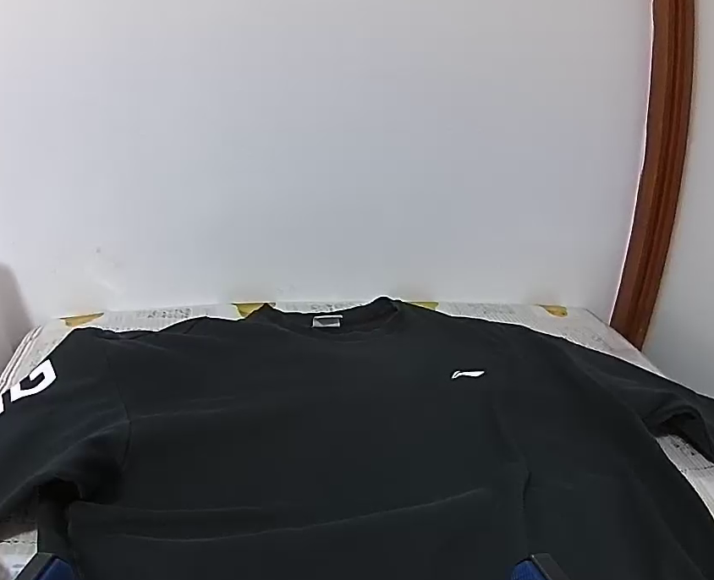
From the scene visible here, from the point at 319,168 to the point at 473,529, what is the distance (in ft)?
1.661

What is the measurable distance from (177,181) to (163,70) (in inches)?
6.04

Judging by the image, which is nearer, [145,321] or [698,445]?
[698,445]

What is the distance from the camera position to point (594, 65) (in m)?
0.726

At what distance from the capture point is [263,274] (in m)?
0.734

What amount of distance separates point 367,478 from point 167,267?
0.436m

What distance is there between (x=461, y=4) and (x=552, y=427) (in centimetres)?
56.7

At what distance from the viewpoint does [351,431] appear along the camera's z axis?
1.533 ft

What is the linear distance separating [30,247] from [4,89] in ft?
0.761

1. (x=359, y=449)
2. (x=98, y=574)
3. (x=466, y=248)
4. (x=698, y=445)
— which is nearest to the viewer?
(x=98, y=574)

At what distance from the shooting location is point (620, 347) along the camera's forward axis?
2.437ft

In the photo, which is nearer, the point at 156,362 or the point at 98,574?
the point at 98,574

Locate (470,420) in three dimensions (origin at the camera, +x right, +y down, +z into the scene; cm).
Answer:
(11.6, 12.7, 50.4)

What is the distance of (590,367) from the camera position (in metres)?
0.613

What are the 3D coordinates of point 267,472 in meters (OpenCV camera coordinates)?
(-0.073, 0.149, 0.406)

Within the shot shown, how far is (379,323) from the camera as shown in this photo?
684mm

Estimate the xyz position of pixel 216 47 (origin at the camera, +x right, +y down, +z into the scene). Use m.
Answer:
(-0.165, -0.321, 0.606)

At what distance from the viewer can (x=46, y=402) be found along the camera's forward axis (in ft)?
1.477

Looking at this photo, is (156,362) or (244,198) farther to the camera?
(244,198)

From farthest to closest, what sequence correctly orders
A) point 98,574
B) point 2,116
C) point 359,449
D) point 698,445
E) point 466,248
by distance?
point 466,248 → point 2,116 → point 698,445 → point 359,449 → point 98,574

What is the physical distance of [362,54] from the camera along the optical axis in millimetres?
654

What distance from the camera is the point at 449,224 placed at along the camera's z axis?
0.774 m

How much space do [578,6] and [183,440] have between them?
0.820 m
